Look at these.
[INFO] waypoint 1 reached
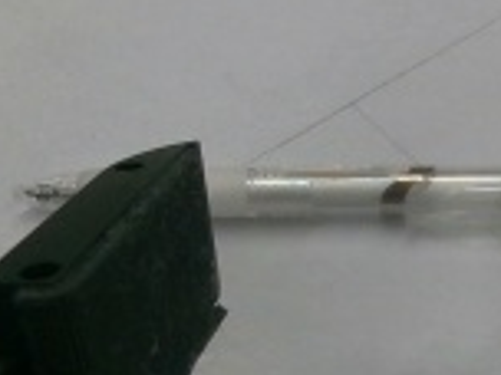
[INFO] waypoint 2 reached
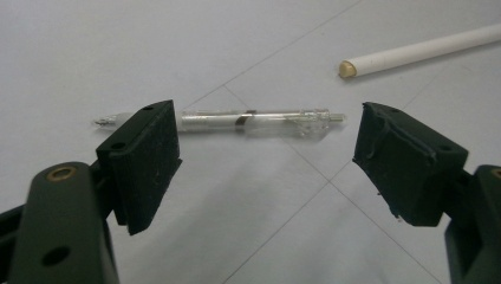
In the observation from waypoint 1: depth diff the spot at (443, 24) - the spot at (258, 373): 2.2 in.
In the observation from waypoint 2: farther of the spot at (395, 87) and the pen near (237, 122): The spot at (395, 87).
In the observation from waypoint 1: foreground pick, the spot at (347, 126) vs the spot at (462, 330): The spot at (462, 330).
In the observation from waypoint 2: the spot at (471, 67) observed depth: 7.3 in.
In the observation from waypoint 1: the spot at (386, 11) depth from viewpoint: 8.4 in.
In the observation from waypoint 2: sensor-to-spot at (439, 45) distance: 7.2 in.
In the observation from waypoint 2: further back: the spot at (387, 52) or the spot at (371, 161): The spot at (387, 52).
